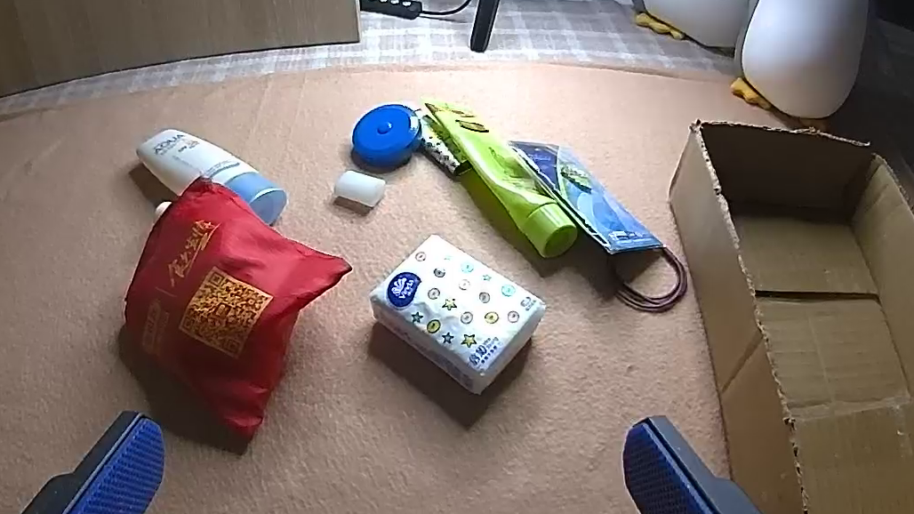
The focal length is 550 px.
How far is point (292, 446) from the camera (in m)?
0.26
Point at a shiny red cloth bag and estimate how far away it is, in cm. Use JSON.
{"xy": [220, 304], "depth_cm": 25.2}
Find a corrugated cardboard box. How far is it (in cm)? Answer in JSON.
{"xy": [861, 354], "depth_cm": 24.3}
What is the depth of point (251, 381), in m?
0.25
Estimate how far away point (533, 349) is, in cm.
27.9
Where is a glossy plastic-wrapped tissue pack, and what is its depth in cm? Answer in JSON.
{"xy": [457, 309], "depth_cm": 26.5}
